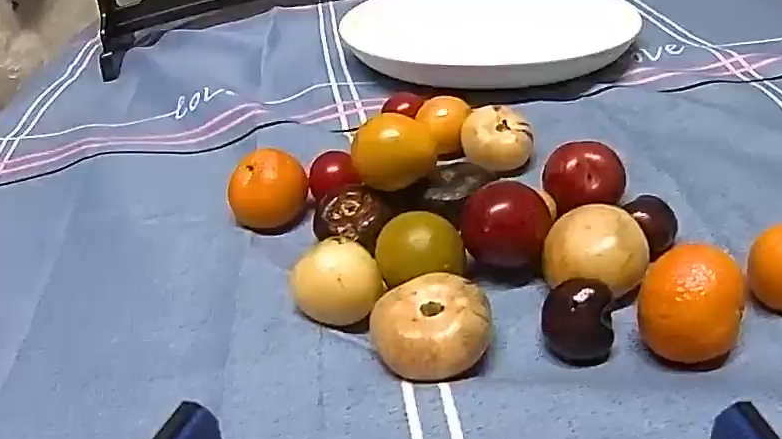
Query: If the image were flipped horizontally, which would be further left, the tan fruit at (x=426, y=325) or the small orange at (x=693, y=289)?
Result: The small orange.
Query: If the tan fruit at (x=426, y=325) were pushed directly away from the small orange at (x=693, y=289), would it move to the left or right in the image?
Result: Left.
